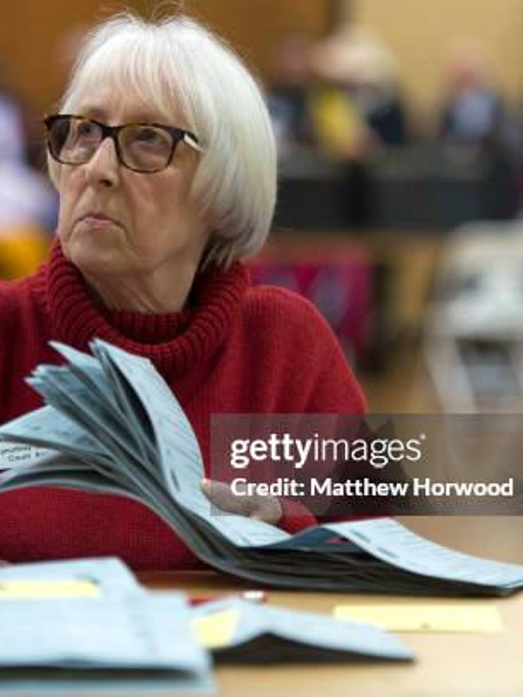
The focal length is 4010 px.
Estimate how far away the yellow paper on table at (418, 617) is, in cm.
380.5
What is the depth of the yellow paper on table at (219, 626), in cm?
350.2
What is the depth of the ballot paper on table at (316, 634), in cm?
345.7
